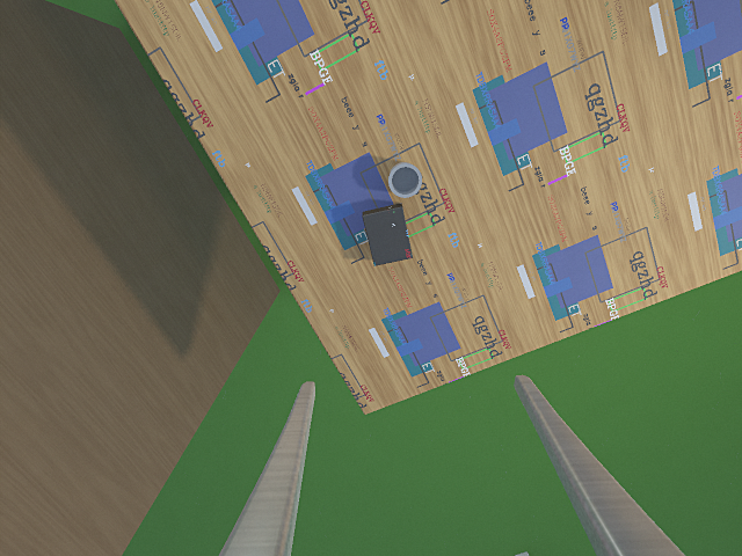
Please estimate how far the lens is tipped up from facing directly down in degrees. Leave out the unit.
21

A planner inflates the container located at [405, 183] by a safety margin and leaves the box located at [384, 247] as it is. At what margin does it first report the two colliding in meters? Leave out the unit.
0.009

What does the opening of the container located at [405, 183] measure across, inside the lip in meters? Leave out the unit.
0.026

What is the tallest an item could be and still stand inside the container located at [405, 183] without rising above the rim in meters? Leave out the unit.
0.017

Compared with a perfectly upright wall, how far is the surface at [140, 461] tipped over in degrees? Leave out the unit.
0

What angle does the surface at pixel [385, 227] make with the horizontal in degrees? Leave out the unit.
0

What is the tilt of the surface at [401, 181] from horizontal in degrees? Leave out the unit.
1

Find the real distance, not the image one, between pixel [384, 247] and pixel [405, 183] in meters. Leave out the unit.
0.067

